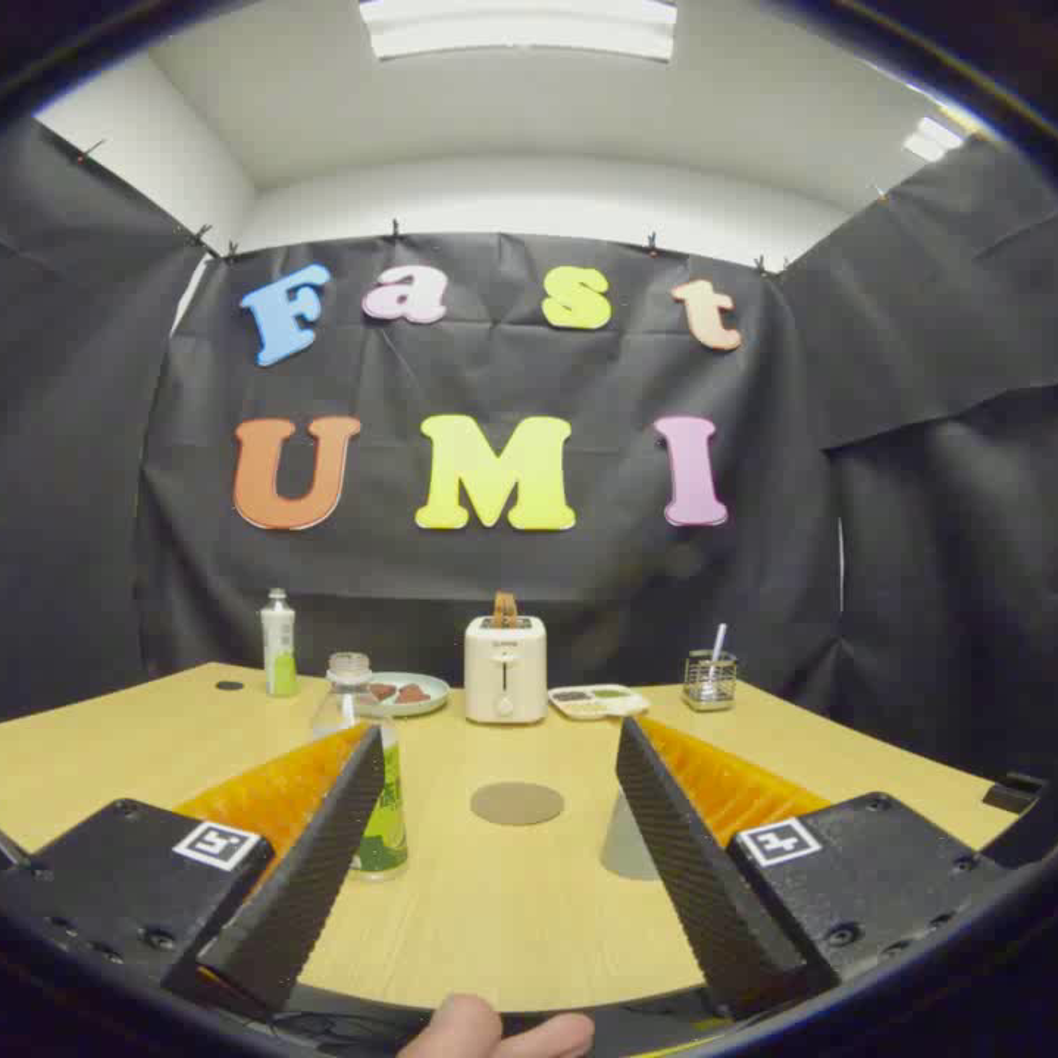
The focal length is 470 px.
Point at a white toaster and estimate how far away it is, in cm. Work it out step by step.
Location: (507, 644)
Edge pixels: (465, 669), (545, 669)
Apparent size = 545 - 465 = 80 px
Physical size ≈ 12.2 cm
Distance from the camera = focal length * physical size / apparent size = 470 * 12.2 / 80 = 71.7 cm
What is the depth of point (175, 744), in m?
0.44
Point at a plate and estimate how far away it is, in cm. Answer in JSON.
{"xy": [401, 710], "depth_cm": 68.7}
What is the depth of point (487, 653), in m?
0.69
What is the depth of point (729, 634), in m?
0.97
